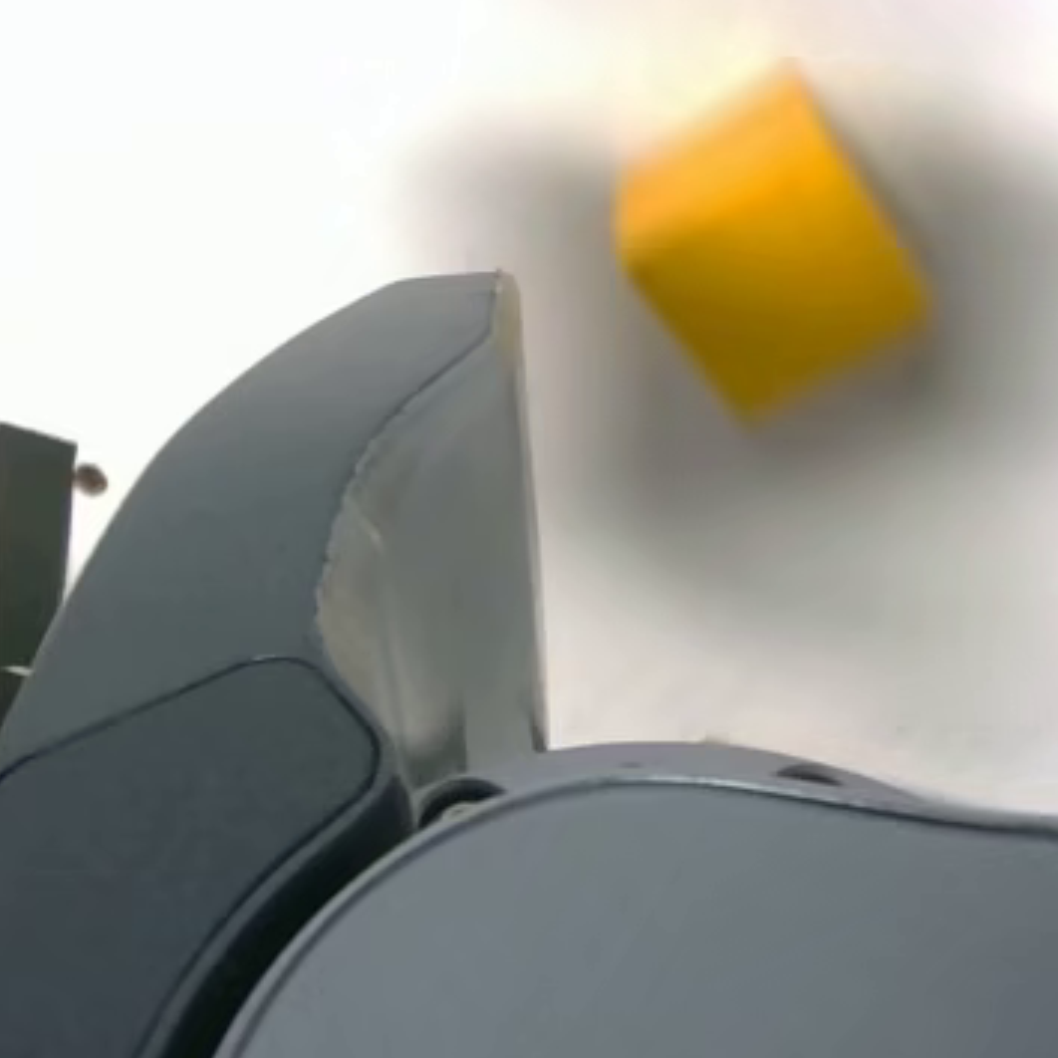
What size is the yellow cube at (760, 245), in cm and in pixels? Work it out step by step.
Physical size ≈ 5.7 cm
Edges: (684, 126), (843, 372)
Apparent size = √((843 - 684)² + (372 - 126)²) = 293 px
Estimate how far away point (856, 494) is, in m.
0.265
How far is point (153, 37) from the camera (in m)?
0.225
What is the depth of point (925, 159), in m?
0.224
